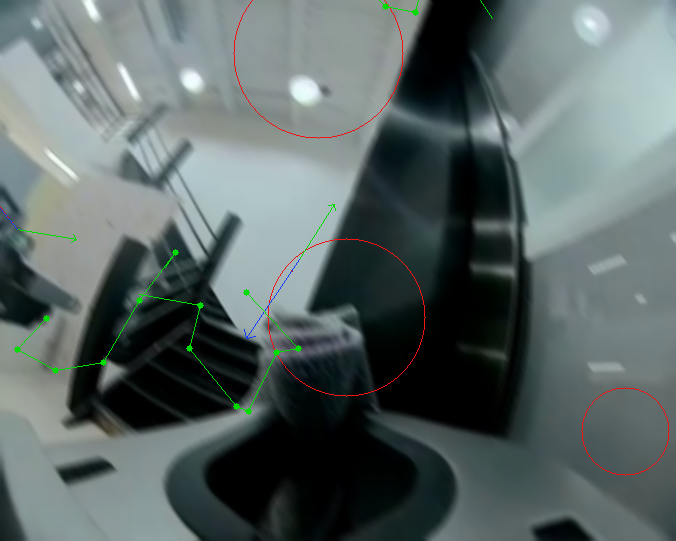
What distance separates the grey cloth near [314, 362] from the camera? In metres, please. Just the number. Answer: 0.07
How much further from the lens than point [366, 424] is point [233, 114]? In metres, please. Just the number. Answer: 4.16
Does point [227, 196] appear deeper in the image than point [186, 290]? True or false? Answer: true
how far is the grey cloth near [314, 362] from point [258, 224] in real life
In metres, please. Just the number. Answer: 3.82
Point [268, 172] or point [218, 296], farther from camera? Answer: point [268, 172]
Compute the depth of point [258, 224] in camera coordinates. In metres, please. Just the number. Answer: 3.53
